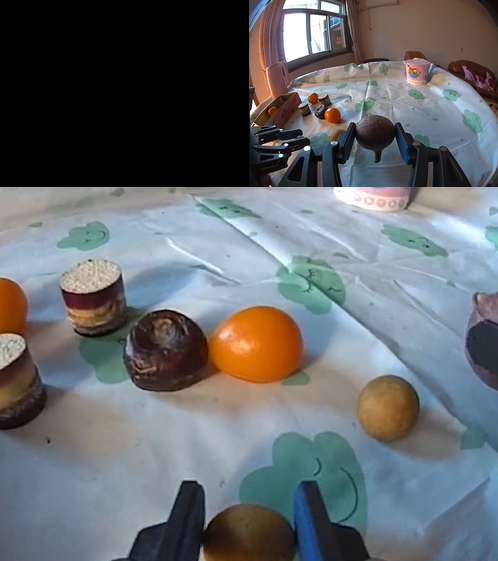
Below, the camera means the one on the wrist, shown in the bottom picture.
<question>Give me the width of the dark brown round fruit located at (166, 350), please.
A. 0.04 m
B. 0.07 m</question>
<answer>A</answer>
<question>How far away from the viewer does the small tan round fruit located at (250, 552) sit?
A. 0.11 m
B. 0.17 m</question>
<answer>A</answer>
